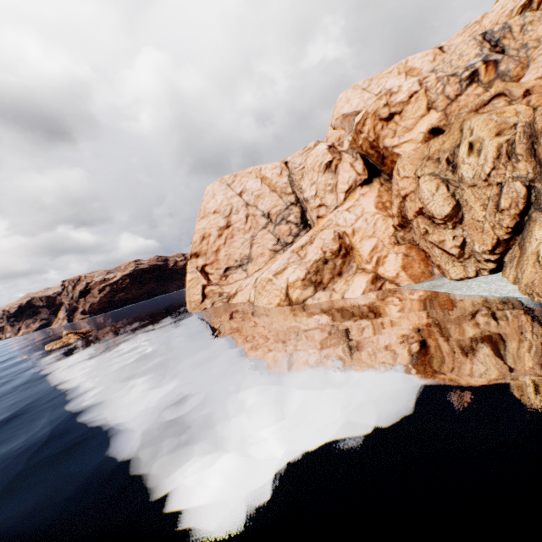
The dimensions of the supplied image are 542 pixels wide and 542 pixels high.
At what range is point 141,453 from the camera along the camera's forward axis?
46.9 ft

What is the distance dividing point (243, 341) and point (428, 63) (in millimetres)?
66246

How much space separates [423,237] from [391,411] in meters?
22.7

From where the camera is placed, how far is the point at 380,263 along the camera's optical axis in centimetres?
3272

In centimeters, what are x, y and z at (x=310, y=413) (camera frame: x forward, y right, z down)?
(1373, 199, 723)

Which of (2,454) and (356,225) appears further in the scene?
(356,225)

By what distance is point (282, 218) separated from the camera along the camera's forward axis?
59.7 meters

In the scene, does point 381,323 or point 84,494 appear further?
point 381,323

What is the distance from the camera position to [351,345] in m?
20.0

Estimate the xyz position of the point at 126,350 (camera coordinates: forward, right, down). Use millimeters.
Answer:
(36594, -19498, 10692)

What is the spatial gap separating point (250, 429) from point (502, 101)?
39640mm

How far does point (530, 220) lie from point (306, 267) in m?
21.9

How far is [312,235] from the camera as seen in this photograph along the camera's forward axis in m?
43.5

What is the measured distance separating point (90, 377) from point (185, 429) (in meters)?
20.5

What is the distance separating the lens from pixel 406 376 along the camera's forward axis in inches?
574

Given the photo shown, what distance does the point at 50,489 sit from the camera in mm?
13484

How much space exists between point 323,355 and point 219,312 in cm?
2698

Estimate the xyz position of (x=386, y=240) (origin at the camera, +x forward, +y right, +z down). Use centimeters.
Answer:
(3425, 1461, -380)

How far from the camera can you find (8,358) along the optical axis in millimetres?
56281

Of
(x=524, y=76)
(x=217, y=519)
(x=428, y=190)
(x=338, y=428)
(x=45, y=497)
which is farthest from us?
(x=524, y=76)

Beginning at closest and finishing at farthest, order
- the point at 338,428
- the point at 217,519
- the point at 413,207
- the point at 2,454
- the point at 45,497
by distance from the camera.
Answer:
the point at 217,519 < the point at 338,428 < the point at 45,497 < the point at 2,454 < the point at 413,207

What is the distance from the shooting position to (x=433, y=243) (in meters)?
27.0

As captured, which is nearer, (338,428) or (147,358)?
(338,428)
